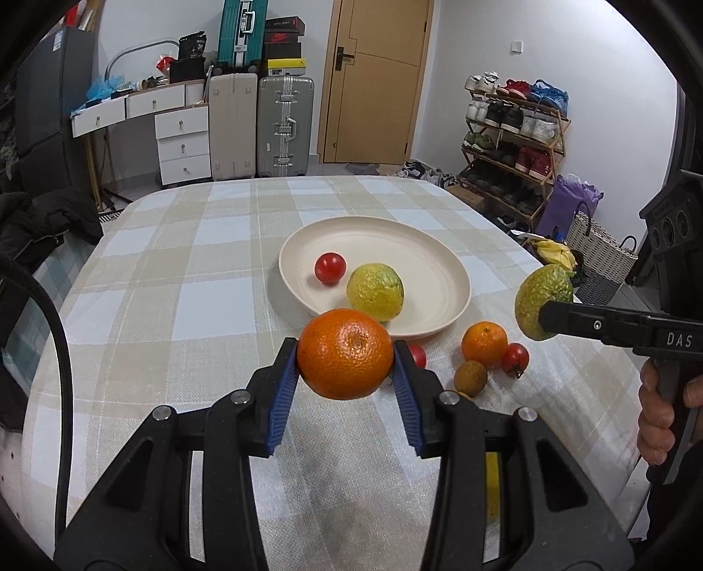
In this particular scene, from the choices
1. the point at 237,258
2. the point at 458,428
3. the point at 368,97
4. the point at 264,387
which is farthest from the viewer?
the point at 368,97

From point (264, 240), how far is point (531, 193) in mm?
1975

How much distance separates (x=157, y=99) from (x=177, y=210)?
173.1 cm

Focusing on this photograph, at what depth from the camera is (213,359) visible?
219 millimetres

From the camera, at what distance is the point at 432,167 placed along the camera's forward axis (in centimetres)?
266.8

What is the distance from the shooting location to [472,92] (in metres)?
1.624

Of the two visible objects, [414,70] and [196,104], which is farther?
[414,70]

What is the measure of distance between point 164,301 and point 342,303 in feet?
0.686

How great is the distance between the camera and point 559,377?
22.8 cm

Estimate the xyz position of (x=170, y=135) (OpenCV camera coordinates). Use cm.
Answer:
(-128.7, -103.5, 149.0)

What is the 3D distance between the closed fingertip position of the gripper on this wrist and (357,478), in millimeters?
113

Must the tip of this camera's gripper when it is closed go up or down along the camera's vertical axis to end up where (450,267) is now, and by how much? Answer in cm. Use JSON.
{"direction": "up", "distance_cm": 4.6}

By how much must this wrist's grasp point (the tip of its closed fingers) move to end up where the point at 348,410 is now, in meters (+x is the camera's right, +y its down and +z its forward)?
(0.003, 0.074, 0.069)

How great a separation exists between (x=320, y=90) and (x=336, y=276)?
254.1cm

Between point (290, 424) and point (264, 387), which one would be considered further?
point (290, 424)

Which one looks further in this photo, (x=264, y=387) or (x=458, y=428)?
(x=264, y=387)

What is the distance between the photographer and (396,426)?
0.625ft

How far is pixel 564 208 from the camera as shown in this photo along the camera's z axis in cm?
114.1

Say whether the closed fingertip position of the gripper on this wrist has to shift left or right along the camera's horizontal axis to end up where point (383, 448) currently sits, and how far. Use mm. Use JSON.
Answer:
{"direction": "right", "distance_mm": 30}

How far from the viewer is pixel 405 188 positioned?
0.660 metres

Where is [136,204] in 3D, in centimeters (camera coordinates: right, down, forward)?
(-47.4, -16.3, 46.5)

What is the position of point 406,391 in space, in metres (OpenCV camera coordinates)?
(0.021, 0.039, 0.083)

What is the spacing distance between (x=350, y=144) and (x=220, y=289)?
105.94 inches

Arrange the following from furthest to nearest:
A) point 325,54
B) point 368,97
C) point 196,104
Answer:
1. point 368,97
2. point 325,54
3. point 196,104

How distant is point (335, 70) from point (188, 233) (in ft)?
8.220

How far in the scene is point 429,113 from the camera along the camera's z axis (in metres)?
2.501

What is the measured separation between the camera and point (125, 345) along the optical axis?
0.203 m
